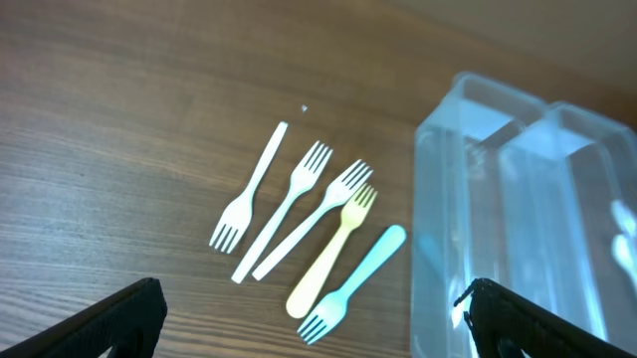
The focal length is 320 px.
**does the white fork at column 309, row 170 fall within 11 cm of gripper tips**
no

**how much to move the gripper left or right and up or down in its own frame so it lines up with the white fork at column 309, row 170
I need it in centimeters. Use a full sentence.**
In gripper coordinates, pointing the fingers straight at the white fork at column 309, row 170 calls for a shift of 1.1 cm to the left and 7.8 cm down.

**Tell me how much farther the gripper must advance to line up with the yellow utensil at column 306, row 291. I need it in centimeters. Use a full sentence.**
For the fingertips to be even with the yellow utensil at column 306, row 291, the arm must advance 15.4 cm.

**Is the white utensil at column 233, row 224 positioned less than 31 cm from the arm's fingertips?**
yes

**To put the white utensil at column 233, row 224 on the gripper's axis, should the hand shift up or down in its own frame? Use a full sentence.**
To aim directly at the white utensil at column 233, row 224, the end effector must shift, in its own frame, down.

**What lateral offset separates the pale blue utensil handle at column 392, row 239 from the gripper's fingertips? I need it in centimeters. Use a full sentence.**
Lining my fingers up with the pale blue utensil handle at column 392, row 239 takes a sideways move of 8.1 cm to the right.

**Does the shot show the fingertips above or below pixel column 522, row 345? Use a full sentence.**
The fingertips appear above pixel column 522, row 345 in the shot.

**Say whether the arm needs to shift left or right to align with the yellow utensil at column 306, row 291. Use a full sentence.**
Measured against the claw, the yellow utensil at column 306, row 291 lies left.

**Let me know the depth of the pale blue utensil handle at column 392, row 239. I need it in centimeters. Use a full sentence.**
From where the picture was taken, the pale blue utensil handle at column 392, row 239 is about 35.4 cm away.

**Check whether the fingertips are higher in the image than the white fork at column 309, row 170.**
No.

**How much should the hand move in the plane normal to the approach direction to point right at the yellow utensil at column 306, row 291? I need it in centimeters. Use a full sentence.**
The alignment correction needed for the yellow utensil at column 306, row 291 in the gripper's frame is 1.1 cm to the left and 15.5 cm down.

